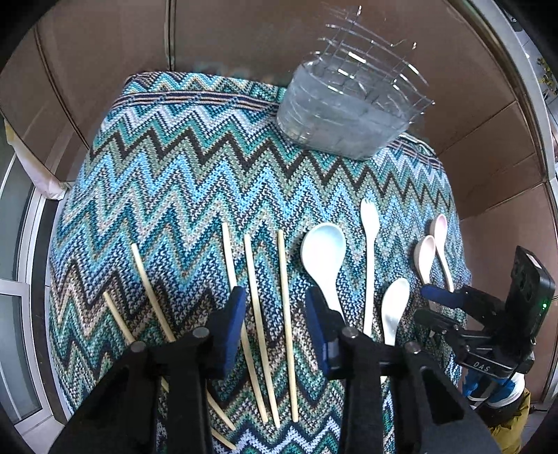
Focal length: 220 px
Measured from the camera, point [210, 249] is 177 mm away.
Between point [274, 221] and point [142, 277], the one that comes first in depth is point [142, 277].
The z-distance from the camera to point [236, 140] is 211 mm.
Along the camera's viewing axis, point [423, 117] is 282 mm out.
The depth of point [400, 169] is 278 mm.
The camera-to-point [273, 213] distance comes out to 201 mm.
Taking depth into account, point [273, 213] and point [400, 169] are 223 mm apart.
